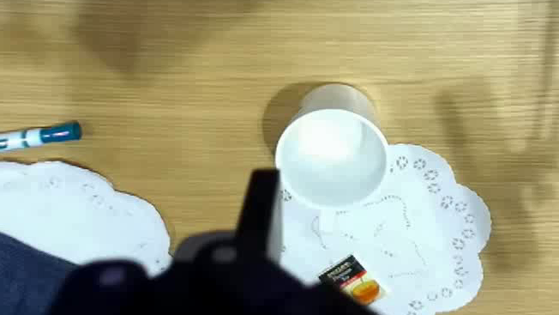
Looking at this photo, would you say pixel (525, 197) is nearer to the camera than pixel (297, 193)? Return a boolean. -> False
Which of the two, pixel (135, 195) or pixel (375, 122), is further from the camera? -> Pixel (135, 195).
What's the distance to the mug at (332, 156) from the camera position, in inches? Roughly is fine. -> 23 inches.
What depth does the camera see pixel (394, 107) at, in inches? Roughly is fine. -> 23 inches.
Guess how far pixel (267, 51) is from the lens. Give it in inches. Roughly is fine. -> 22 inches.
